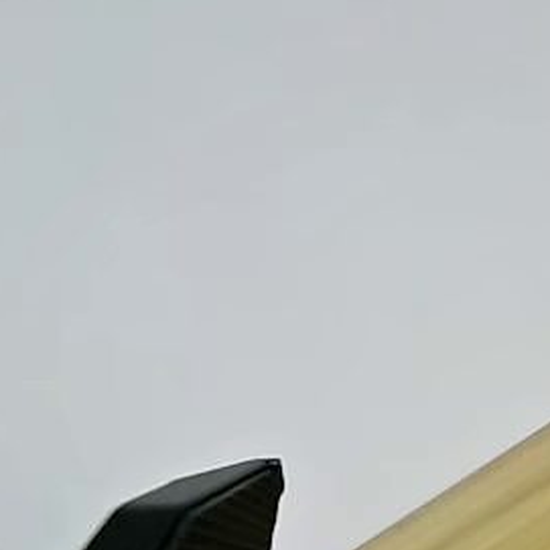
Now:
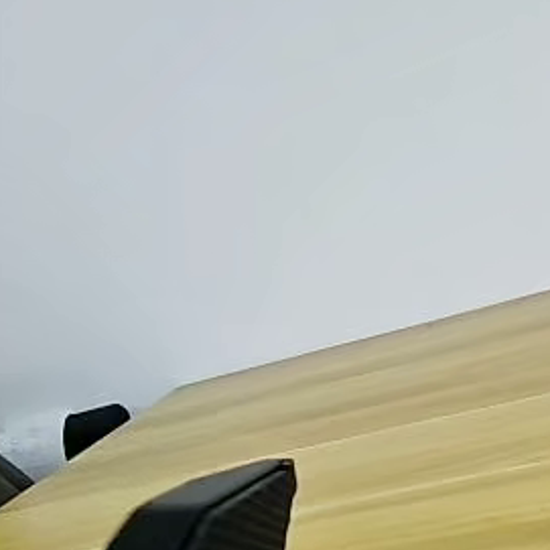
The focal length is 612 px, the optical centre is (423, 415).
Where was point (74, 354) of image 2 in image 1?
out of view
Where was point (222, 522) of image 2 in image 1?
on the gripper
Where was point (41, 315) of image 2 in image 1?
out of view
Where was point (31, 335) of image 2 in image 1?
out of view
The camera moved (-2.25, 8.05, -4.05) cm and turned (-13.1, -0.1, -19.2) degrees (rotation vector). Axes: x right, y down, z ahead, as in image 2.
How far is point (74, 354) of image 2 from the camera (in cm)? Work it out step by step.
Match in image 1: out of view, so can't triangulate
Depth: about 86.0 cm
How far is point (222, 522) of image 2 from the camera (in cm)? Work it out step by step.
Match in image 1: it moves with the camera, so can't triangulate
Depth: about 7.3 cm
